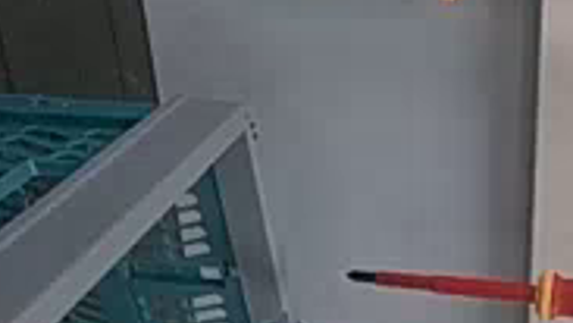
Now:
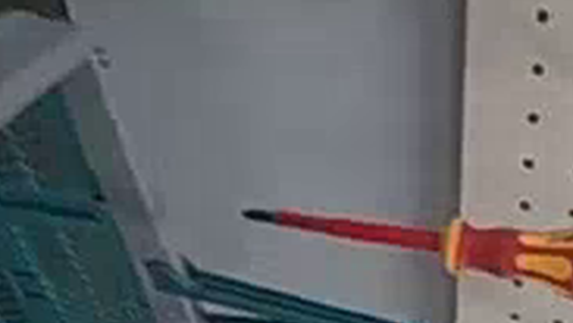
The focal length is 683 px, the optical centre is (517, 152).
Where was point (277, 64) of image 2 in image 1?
[355, 146]
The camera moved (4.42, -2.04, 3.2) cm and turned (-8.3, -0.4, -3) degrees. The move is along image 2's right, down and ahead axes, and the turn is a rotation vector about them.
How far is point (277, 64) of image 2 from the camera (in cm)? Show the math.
In image 1: (355, 146)
Lens distortion: small
Corrected for the turn = (355, 146) rotated by (8.3, 0.4, 3) degrees = (361, 38)
Parallax in x = 361 - 277 = 84 px
Pixels from centre = 361 - 517 = -156 px
Depth = (focal length * move right - pixels from centre * move ahead) / parallax = (683 * 4.42 - (-156) * 3.2) / 84 = (3018.86 - (-499.2)) / 84 = 3518.06 / 84 = 41.9 cm
